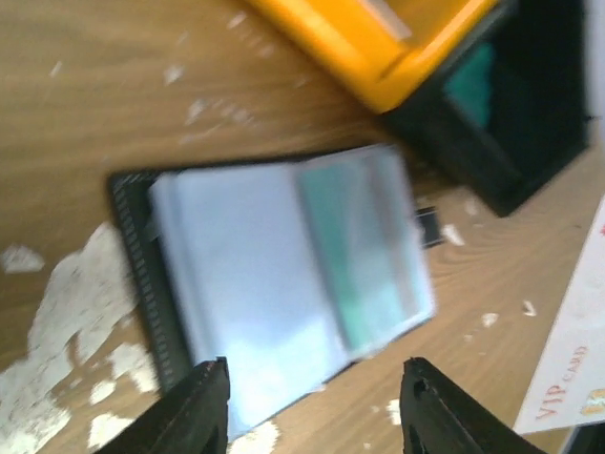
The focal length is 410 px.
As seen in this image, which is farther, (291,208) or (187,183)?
(291,208)

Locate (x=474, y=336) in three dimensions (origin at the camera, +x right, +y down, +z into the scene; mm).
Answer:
(116, 74, 272)

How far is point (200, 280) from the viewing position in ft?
0.471

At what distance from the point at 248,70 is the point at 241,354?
12.2 cm

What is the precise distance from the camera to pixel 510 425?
0.286m

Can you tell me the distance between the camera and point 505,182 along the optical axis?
0.246m

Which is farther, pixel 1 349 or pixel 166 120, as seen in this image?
pixel 166 120

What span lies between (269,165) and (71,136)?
0.073 meters

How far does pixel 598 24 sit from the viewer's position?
0.545m

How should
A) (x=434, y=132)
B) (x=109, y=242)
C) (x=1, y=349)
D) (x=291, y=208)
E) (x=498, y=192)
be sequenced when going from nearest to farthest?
(x=1, y=349) → (x=109, y=242) → (x=291, y=208) → (x=434, y=132) → (x=498, y=192)

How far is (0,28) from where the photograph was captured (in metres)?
0.129

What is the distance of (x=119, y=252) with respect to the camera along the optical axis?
0.140m

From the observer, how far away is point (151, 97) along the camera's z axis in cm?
15.6

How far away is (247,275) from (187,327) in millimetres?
29

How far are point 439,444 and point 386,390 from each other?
0.149m

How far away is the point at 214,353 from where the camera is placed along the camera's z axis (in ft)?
0.468

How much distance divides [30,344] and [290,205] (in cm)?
10.3

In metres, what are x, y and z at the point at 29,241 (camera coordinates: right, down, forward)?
(-0.082, 0.004, 0.125)

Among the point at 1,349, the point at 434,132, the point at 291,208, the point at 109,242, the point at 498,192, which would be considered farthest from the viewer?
the point at 498,192

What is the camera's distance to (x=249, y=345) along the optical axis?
0.152 meters

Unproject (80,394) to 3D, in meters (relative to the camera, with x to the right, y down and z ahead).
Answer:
(-0.069, 0.052, 0.126)

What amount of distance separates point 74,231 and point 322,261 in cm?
9.8

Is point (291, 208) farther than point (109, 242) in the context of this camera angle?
Yes
